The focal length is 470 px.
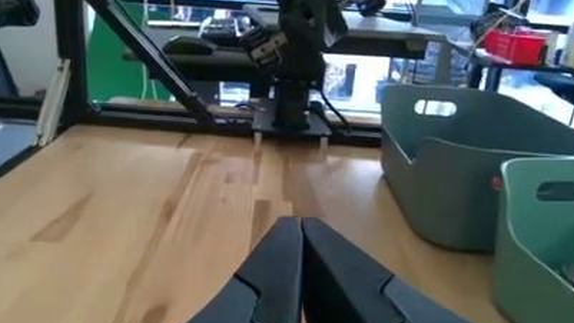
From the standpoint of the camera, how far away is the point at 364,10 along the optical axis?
0.588m

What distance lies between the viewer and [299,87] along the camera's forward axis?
2.448ft

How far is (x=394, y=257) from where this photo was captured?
1.556ft

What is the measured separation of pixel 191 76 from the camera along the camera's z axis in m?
1.088

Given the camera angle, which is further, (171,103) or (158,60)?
(171,103)

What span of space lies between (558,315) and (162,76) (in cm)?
61.6

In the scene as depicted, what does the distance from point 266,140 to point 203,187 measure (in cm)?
20.9

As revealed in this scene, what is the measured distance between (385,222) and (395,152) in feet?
0.291

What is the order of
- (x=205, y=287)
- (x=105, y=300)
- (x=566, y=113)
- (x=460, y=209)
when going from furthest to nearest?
(x=566, y=113)
(x=460, y=209)
(x=205, y=287)
(x=105, y=300)

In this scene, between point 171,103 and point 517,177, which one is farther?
point 171,103

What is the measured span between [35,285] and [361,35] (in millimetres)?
944

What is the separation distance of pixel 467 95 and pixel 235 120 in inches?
14.16

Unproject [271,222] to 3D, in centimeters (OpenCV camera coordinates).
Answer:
(-1.8, 6.7, 51.7)

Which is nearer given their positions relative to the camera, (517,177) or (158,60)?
(517,177)

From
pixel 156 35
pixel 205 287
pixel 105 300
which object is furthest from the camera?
pixel 156 35

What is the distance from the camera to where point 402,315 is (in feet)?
0.210

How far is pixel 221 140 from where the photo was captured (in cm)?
74.4

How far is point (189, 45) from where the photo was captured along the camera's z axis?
1.071 m

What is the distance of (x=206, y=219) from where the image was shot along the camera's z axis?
19.94 inches

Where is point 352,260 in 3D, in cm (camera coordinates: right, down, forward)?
(1.1, 1.7, 8.2)

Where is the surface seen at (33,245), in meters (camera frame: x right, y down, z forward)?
(-0.242, 0.080, 0.428)

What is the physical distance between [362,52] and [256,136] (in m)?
0.524

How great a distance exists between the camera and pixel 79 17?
0.685 m
